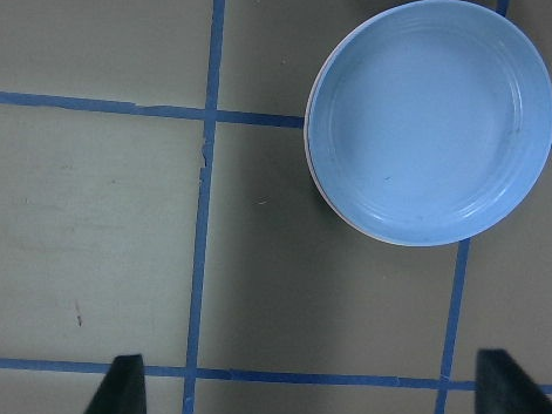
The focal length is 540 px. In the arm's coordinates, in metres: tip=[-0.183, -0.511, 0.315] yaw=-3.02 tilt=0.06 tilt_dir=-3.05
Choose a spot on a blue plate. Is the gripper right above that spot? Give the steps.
Blue plate: pixel (431, 109)
Spot straight below the gripper: (257, 192)
Offset right in the image ≈ 0.156 m
Offset up in the image ≈ 0.071 m
Image right, in the arm's axes = (cos(yaw), sin(yaw)) = (cos(-3.02), sin(-3.02)) = (-0.993, -0.121)
Image up, in the arm's axes = (-sin(yaw), cos(yaw)) = (0.121, -0.993)
Move = offset right × image right + offset up × image up = 0.156 × (-0.993, -0.121) + 0.071 × (0.121, -0.993) = (-0.146, -0.089) m
Target = tip + move = (-0.183, -0.511) + (-0.146, -0.089) = (-0.329, -0.600) m
Distance to move = √((-0.146)² + (-0.089)²) = 0.171 m
Lined up (within 0.02 m)? 0.171 ≥ 0.02, so no
